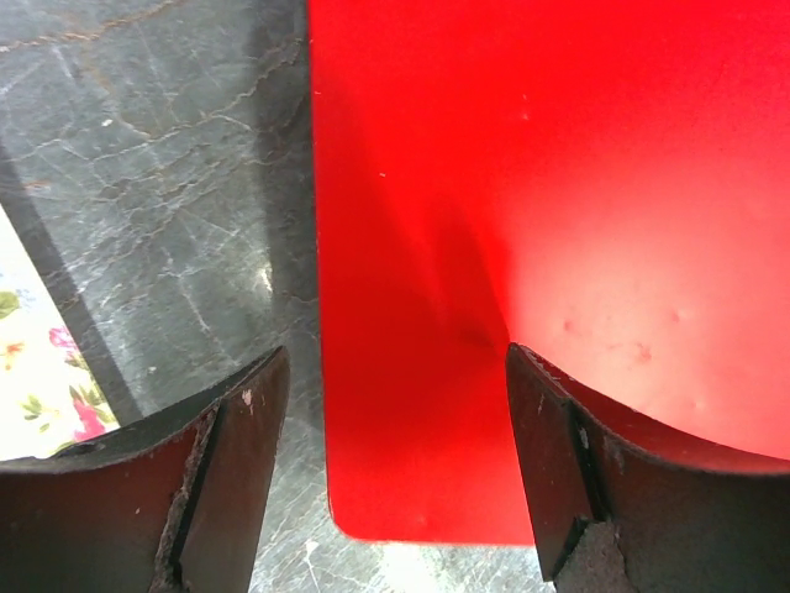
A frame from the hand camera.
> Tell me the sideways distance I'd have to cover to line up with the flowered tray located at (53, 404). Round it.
About 11 cm to the left, I think.
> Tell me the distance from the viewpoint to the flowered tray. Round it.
Estimated at 15 cm.
